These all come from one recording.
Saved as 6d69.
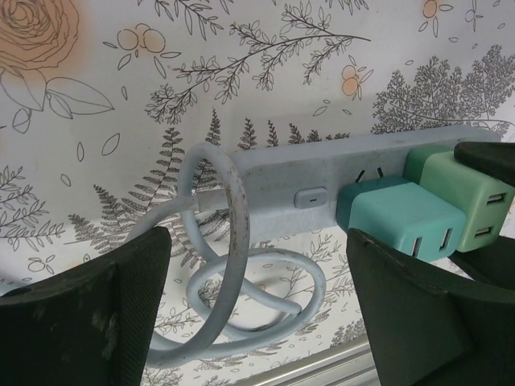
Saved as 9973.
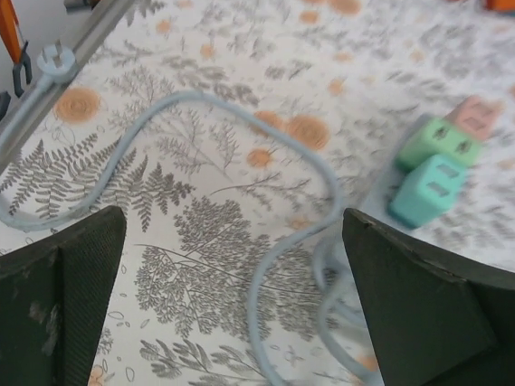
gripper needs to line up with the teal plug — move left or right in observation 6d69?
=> right
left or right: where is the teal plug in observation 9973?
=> right
